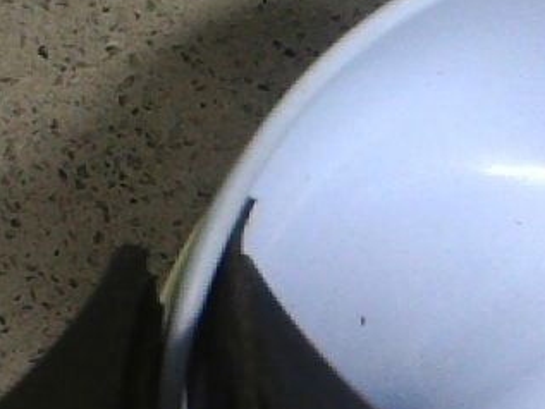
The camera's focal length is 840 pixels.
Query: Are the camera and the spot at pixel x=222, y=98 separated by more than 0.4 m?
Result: no
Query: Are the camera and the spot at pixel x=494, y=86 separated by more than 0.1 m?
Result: yes
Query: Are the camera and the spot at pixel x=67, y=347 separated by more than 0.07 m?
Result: yes
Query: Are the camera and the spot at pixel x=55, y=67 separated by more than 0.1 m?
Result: yes
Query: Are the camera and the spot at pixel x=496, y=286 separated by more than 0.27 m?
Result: no
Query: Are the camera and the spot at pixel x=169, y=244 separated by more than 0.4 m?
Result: no
